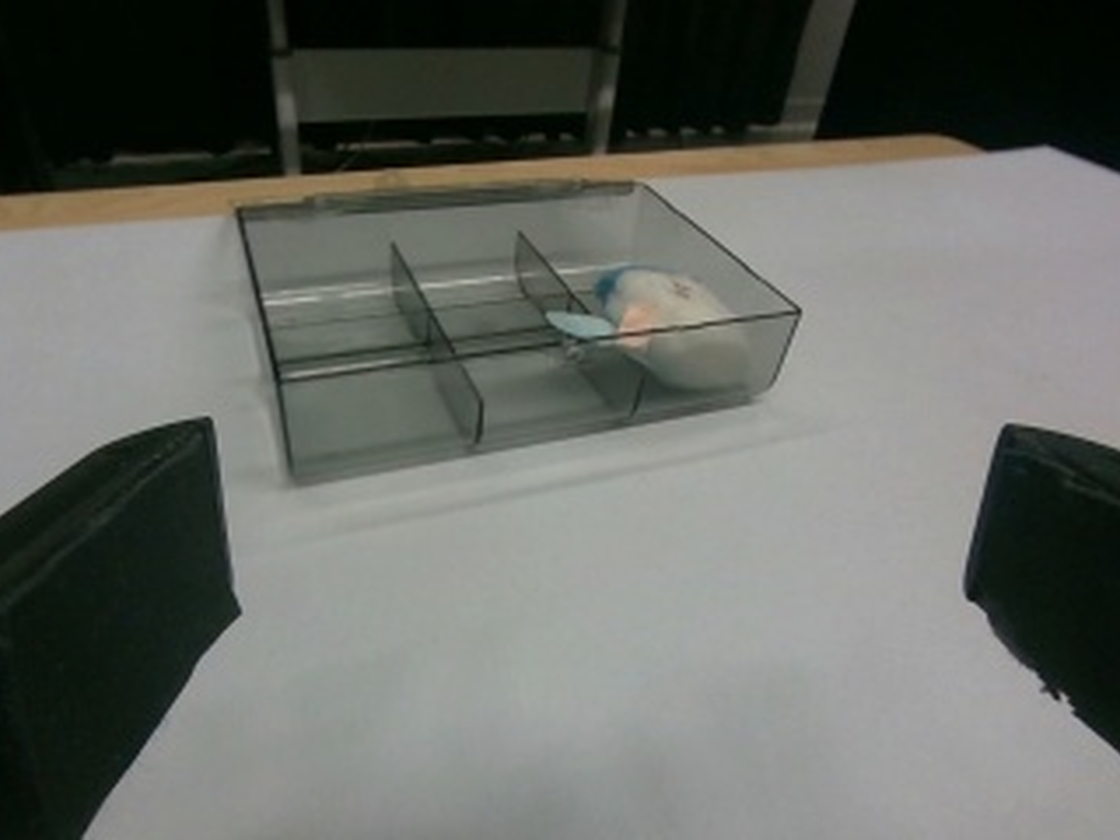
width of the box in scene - 19 cm.
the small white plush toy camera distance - 27 cm.
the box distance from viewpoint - 23 cm.
